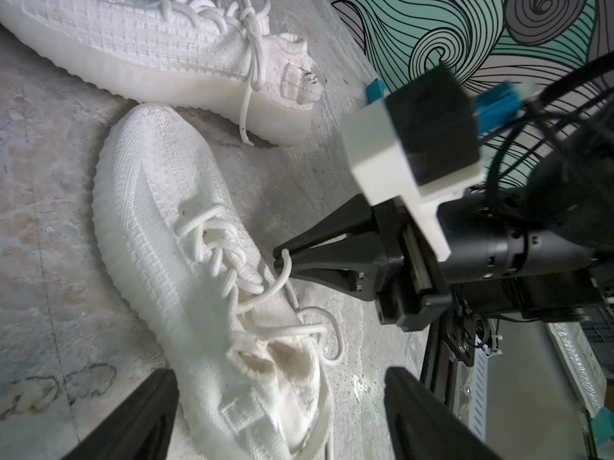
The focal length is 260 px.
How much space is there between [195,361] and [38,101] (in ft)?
0.621

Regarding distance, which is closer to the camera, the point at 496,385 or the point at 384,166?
the point at 384,166

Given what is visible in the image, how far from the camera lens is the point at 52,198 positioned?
0.144m

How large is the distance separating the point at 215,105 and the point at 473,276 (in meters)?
0.227

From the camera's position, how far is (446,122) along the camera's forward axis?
104 mm

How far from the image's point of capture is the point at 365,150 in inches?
4.47

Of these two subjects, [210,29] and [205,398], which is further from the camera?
[210,29]

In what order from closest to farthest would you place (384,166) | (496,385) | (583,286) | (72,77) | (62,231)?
(384,166) → (62,231) → (72,77) → (583,286) → (496,385)

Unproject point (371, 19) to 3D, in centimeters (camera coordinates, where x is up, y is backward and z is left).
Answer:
(41.4, -56.8, -13.1)

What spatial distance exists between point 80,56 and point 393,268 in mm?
232

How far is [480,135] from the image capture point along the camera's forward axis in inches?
4.56

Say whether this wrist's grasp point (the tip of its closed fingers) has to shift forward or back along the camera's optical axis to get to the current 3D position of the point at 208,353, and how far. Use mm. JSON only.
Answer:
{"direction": "forward", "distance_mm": 39}

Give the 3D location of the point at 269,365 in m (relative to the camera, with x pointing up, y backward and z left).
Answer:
(-0.067, -0.134, 0.020)

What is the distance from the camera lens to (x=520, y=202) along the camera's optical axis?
0.601ft

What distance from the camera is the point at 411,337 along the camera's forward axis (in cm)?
33.3

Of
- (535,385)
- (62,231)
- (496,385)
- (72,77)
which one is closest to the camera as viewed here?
(62,231)

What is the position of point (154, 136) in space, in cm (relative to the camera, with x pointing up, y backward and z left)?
(6.0, -16.6, 10.4)

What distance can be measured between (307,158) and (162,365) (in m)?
0.246

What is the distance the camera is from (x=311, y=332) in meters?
0.151

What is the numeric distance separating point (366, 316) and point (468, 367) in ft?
0.681

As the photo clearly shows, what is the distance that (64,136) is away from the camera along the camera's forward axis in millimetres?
157

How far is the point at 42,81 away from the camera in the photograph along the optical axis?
15.8 centimetres

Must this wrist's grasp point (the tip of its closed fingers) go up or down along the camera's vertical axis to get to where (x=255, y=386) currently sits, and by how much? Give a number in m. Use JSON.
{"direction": "down", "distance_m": 0.021}

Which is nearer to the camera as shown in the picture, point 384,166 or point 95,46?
point 384,166

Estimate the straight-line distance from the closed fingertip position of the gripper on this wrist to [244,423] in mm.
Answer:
54

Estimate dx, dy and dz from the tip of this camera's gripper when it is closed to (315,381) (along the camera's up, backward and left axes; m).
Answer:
(-0.029, -0.054, -0.014)

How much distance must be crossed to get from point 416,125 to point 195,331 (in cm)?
14.3
